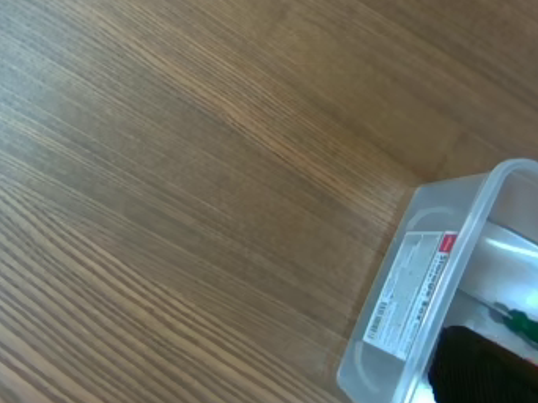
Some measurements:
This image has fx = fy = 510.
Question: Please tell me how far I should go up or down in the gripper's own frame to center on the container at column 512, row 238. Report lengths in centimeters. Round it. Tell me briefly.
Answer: It's 14cm down in the gripper's frame.

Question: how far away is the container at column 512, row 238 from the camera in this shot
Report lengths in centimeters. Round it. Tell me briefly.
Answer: Its depth is about 39cm.

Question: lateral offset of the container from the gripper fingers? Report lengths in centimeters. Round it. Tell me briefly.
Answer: Roughly 24cm to the right for the container.

